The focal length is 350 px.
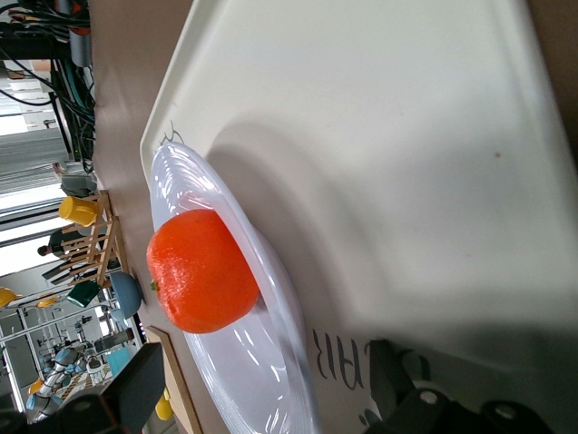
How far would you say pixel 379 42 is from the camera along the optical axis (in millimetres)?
105

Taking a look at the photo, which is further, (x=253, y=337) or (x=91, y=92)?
(x=91, y=92)

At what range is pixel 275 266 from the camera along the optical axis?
7.48 inches

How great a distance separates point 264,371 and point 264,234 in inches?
3.94

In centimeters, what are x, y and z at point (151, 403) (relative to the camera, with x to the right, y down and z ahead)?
(-5.3, 7.2, 13.4)

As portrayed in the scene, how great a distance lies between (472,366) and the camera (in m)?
0.11

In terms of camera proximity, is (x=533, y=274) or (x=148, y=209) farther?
(x=148, y=209)

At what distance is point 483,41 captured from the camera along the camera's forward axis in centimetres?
8.1

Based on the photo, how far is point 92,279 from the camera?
1054mm

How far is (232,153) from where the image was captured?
21.3cm

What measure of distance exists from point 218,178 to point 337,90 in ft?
0.24

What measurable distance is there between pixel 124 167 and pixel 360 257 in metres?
0.57

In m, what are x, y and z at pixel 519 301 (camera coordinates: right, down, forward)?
(0.060, 0.022, 0.090)

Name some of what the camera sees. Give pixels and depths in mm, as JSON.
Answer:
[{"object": "orange", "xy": [200, 271], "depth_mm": 185}, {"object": "tray", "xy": [380, 135], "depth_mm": 115}]

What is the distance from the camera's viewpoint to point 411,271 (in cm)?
12.0

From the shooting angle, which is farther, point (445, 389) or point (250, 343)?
point (250, 343)

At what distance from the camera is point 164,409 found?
1018 mm

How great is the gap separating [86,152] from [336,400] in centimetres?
103.6
